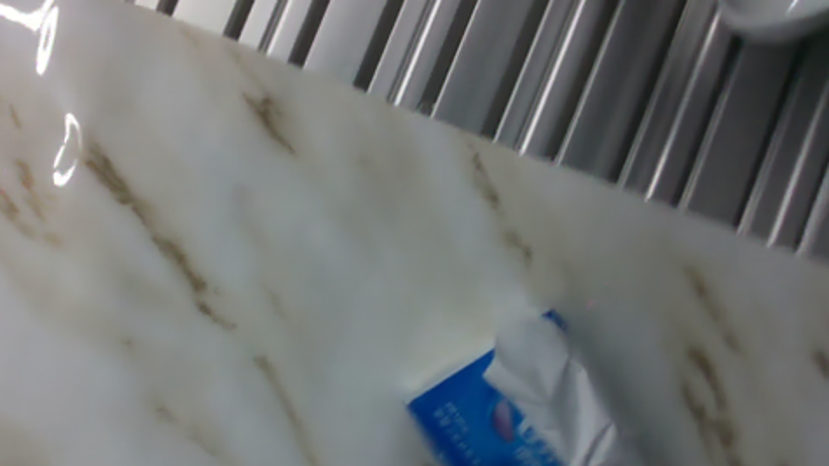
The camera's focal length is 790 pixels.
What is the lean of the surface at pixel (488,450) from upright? 66 degrees
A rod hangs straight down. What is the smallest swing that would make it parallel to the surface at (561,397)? 74 degrees
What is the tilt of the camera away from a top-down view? 11 degrees
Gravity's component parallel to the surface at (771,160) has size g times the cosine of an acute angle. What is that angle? 88 degrees
